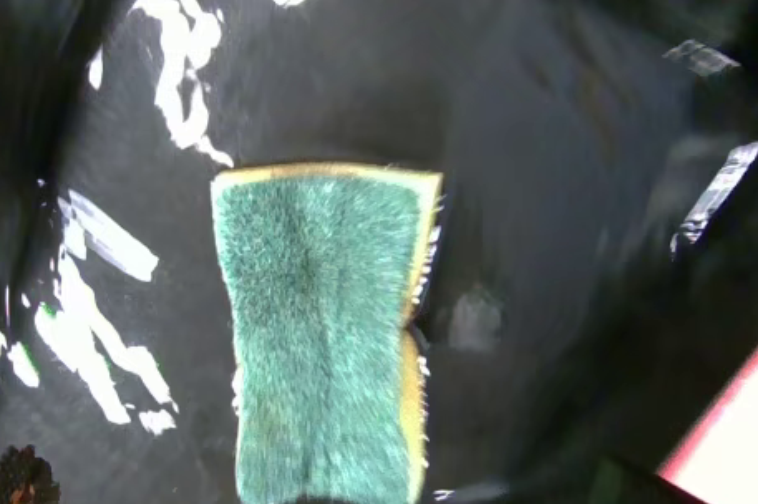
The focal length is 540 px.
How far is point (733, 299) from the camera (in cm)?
12.8
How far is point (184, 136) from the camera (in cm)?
14.8
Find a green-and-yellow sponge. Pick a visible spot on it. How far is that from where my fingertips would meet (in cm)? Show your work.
Where the fingertips would meet: pixel (319, 486), depth: about 9.5 cm
Green-and-yellow sponge: pixel (327, 335), depth: about 13.3 cm
Forward = object depth - fingertip depth = 13.3 - 9.5 = 3.8 cm
Right of the fingertips: about 0.2 cm
Down from the fingertips: about -2.4 cm
Total distance = sqrt(forward^2 + right^2 + down^2) = sqrt(3.8^2 + 0.2^2 + (-2.4)^2) = 4.5 cm
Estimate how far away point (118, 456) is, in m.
0.183
